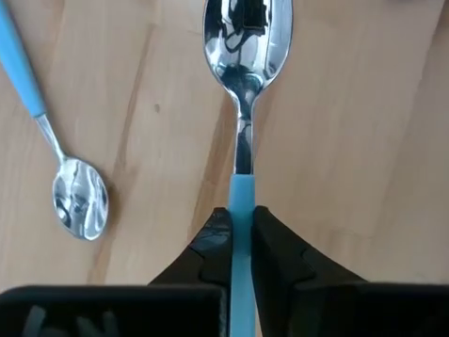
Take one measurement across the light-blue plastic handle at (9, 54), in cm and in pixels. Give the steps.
True size ≈ 1.3 cm
Opposite edges: (0, 60), (22, 48)
Apparent size = √((22 - 0)² + (60 - 48)²) = 25 px
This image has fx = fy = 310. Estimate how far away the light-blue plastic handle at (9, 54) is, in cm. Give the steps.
Distance = focal length × true size / apparent size = 310 × 1.3 / 25 = 16.1 cm
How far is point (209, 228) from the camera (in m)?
0.087
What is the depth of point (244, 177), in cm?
10.1
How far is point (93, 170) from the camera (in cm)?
15.8
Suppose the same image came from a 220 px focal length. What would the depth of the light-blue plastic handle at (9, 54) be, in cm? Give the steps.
Distance = focal length × true size / apparent size = 220 × 1.3 / 25 = 11.4 cm
